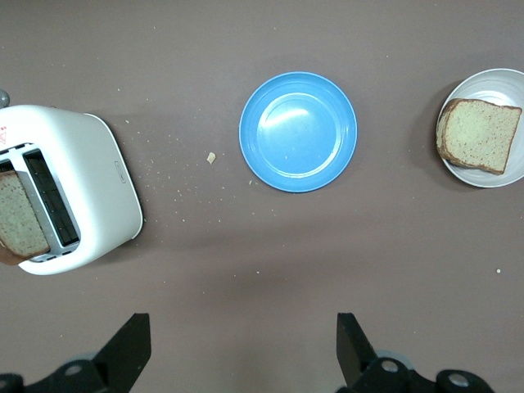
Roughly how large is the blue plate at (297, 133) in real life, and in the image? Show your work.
Physical size ≈ 19.8 cm
Edge pixels: (298, 72), (298, 191)
Size in the image = 191 - 72 = 119 px
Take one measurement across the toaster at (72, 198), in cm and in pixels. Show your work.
Physical size ≈ 21.2 cm
Edge pixels: (54, 108), (85, 263)
Size in the image = √((85 - 54)² + (263 - 108)²) = 158 px
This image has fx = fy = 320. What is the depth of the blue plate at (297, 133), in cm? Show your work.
Depth = focal length × physical size / size in the image = 320 × 19.8 / 119 = 53.2 cm
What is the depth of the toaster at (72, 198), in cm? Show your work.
Depth = focal length × physical size / size in the image = 320 × 21.2 / 158 = 42.9 cm
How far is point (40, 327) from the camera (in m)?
0.601
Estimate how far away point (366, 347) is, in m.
0.116
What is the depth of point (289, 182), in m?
0.552
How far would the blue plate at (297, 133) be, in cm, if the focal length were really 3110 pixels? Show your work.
Depth = focal length × physical size / size in the image = 3110 × 19.8 / 119 = 517.5 cm
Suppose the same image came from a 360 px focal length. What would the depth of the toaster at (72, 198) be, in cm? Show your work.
Depth = focal length × physical size / size in the image = 360 × 21.2 / 158 = 48.3 cm
